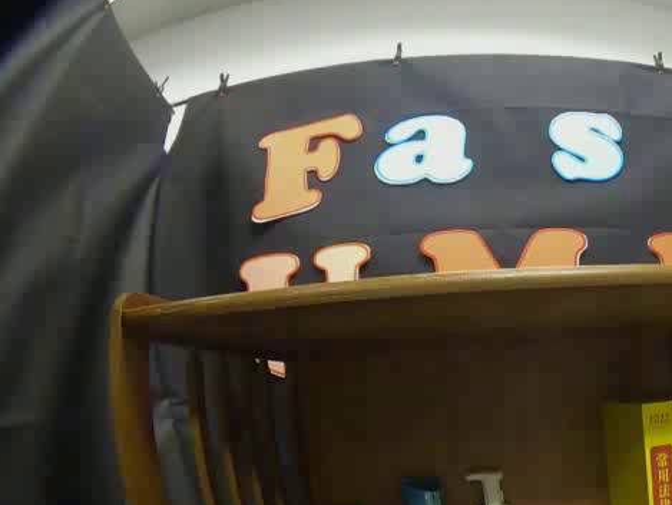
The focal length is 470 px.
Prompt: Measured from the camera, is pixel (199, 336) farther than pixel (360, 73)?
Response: No

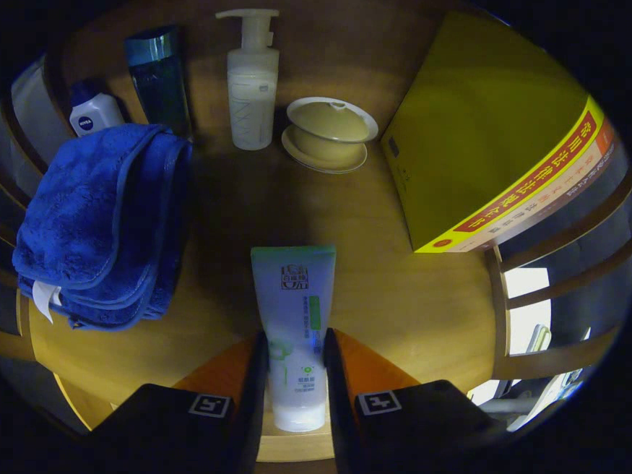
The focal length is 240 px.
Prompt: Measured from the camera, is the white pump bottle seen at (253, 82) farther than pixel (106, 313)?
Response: Yes

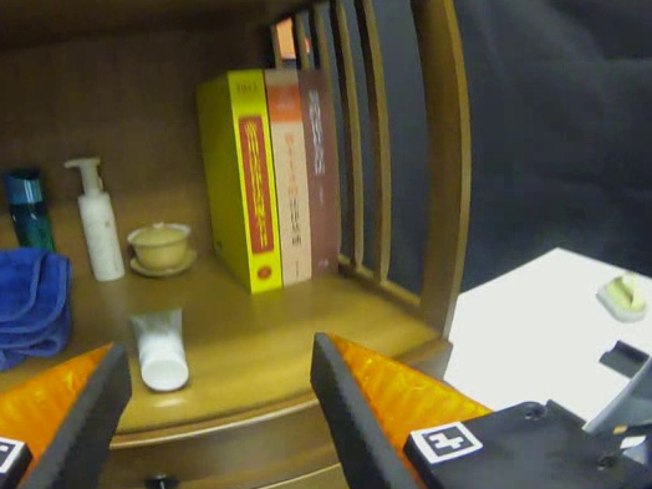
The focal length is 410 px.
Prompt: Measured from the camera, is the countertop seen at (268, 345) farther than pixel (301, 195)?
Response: No

